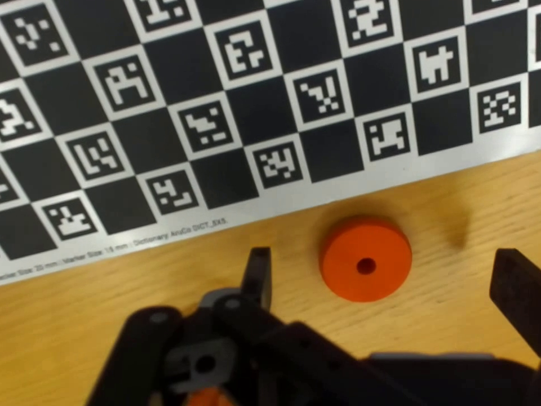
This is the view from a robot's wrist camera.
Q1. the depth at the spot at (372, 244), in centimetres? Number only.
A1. 15.8

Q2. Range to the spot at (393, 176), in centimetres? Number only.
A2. 15.0

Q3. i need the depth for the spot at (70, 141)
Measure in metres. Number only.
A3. 0.147

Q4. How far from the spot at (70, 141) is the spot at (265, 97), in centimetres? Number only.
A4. 6.8

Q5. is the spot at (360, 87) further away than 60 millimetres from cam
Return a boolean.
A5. True

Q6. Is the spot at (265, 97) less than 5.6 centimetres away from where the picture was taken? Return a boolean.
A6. False

